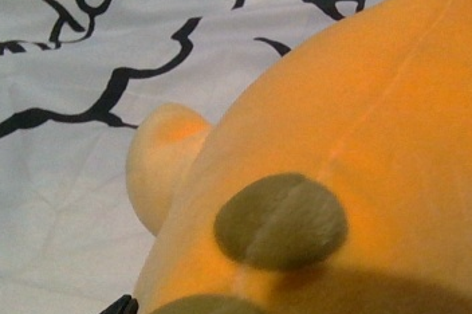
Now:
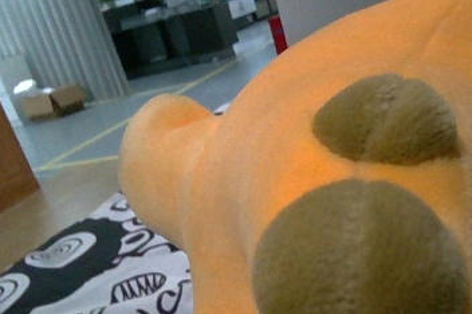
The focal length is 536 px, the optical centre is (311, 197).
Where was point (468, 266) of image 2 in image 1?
moved
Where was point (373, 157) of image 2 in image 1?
moved
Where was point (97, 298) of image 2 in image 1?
out of view
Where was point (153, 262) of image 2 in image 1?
out of view
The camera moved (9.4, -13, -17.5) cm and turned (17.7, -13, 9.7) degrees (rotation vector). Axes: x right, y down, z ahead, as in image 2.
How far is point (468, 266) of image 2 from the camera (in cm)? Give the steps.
Match in image 1: it moved, so can't triangulate
Depth by eye ≈ 6.3 cm
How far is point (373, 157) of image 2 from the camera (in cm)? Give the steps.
Match in image 1: it moved, so can't triangulate
Depth by eye ≈ 6.7 cm
